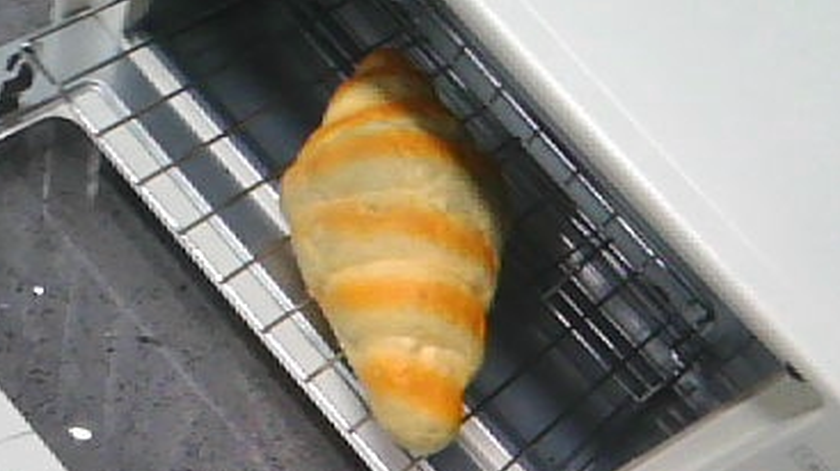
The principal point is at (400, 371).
Q1. Using the camera axes x right, y down, z forward, what are the x, y, z coordinates of the golden-yellow bread in centimetres?
A1. (-0.4, -6.0, 37.9)

